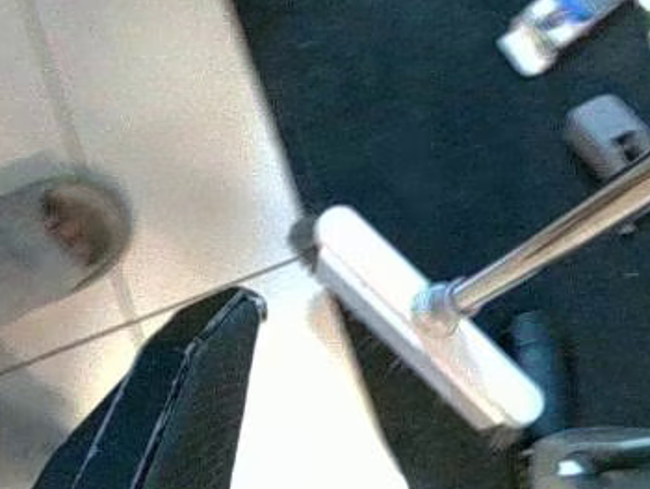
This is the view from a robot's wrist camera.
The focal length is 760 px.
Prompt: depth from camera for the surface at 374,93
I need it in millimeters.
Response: About 658 millimeters.

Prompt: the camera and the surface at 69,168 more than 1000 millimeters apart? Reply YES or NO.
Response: NO.

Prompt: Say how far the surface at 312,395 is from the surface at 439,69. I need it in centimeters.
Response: About 30.3 centimeters.

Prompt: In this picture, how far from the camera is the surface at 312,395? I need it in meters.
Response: About 0.660 meters.

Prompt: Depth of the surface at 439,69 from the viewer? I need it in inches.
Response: About 25.6 inches.

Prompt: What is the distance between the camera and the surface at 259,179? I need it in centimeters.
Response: About 67.4 centimeters.

